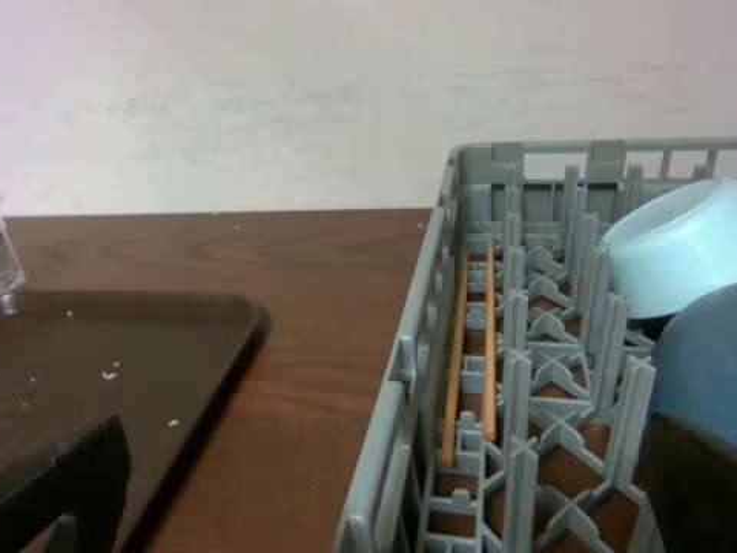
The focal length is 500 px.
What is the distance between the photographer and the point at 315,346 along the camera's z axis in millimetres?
406

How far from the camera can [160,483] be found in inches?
11.91

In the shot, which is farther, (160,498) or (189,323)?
(189,323)

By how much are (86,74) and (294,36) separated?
0.273 metres

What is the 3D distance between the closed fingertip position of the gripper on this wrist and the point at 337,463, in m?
0.227

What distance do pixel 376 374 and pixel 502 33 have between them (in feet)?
1.228

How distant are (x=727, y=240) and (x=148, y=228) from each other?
0.623 meters

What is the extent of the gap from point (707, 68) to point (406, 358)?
47.5 cm

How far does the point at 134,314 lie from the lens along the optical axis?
1.531ft

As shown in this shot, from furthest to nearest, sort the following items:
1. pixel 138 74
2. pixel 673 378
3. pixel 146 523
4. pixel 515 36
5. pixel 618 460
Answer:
pixel 138 74
pixel 515 36
pixel 146 523
pixel 618 460
pixel 673 378

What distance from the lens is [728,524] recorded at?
0.071 m

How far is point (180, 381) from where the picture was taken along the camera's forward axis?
37.9cm

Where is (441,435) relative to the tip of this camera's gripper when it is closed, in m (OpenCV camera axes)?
(0.039, 0.058, 0.192)

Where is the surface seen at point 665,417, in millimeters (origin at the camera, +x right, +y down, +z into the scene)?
(53, 25, 87)

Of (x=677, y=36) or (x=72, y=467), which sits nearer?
(x=72, y=467)

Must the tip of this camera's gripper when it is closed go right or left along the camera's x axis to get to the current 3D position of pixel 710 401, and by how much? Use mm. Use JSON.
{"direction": "right", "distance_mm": 135}

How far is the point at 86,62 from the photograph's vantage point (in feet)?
2.008

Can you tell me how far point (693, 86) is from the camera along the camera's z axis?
492 millimetres

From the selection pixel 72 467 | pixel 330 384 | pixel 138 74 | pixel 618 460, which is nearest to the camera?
pixel 72 467

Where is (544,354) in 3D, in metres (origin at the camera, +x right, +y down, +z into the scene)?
(0.123, 0.054, 0.343)

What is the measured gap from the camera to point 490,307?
0.389m

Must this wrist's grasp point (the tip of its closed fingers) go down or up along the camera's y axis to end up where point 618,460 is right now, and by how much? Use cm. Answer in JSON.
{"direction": "down", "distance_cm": 5.9}

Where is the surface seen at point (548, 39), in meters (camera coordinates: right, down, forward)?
(0.185, -0.243, 0.500)

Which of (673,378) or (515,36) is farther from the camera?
(515,36)

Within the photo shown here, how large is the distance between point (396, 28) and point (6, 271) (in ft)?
1.567

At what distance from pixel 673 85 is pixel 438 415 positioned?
1.443 ft

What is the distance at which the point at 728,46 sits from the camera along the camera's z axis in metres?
0.470
